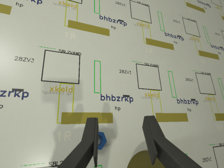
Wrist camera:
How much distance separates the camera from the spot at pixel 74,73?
I'd say 252 millimeters.
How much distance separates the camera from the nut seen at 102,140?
I'd say 226 millimeters.
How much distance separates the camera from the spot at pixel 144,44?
I'd say 337 millimeters.
